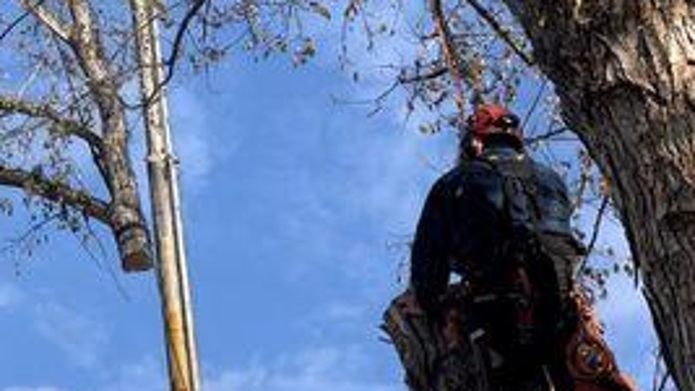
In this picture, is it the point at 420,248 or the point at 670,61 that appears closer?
the point at 670,61

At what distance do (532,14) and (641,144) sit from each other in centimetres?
64

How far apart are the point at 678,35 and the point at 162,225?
299 inches

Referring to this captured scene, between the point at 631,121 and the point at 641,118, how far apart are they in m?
0.03

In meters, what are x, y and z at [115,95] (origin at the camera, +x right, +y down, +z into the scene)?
(-1.71, -0.74, 12.04)

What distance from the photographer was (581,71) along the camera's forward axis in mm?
5042

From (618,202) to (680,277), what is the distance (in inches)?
13.4

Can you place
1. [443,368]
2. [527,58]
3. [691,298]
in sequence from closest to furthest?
[691,298]
[443,368]
[527,58]

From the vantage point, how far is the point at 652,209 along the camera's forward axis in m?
4.90

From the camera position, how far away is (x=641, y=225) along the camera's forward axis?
16.2 ft

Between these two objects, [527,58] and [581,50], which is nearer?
[581,50]

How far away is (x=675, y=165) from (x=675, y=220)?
163mm

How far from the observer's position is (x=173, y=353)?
11614 mm

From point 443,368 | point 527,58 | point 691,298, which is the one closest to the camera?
point 691,298

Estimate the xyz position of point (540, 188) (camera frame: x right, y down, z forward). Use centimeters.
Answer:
(73, -2, 623)

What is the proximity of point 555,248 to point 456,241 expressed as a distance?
15.3 inches

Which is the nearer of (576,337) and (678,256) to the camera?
(678,256)

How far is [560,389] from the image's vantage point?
5.93 meters

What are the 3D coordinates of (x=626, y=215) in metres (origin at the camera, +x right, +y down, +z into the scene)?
(0.85, 0.06, 5.01)

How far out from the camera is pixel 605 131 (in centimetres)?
502

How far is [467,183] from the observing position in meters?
6.13

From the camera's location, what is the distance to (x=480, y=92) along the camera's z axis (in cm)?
880

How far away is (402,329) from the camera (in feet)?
19.3
